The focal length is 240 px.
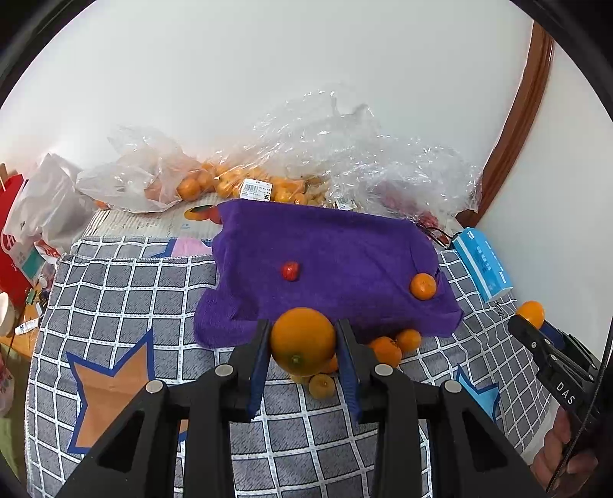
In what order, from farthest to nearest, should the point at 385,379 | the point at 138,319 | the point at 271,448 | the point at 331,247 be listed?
the point at 331,247
the point at 138,319
the point at 271,448
the point at 385,379

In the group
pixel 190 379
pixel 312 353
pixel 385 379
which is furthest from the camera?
pixel 190 379

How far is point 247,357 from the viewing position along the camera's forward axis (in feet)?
0.274

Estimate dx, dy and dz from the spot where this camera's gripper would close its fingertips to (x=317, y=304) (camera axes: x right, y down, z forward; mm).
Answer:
(18, 13, 162)

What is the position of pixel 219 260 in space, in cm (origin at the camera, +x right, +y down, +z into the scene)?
(-10.0, -0.7, 27.2)

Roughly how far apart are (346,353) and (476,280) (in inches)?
17.65

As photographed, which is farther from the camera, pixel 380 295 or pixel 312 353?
pixel 380 295

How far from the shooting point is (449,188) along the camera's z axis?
1.529 ft

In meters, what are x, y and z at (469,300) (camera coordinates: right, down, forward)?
(0.310, 0.063, 0.353)

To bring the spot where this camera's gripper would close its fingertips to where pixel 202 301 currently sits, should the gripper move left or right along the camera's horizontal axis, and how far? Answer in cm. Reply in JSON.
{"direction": "left", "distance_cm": 9.8}

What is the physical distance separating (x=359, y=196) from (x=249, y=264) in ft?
0.742

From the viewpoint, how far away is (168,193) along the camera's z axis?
283 mm

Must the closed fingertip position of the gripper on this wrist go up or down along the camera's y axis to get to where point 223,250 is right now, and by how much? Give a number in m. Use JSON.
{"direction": "up", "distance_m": 0.054}

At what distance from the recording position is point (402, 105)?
38.1 cm

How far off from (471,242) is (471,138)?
31.1cm

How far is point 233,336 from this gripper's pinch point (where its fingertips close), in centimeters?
11.8

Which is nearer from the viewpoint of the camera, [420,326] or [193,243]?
[420,326]

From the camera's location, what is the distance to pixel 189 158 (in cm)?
31.6

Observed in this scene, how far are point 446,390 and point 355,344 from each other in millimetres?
43

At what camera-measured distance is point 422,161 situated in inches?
11.57

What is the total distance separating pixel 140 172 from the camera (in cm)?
23.2

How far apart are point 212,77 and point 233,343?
0.431 meters

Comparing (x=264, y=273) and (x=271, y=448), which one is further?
(x=264, y=273)

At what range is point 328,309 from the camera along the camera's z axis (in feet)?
0.955

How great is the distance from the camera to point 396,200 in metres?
0.400

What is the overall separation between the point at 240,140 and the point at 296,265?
0.245m

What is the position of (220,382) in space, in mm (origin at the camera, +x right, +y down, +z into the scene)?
(-28, 39, 69)
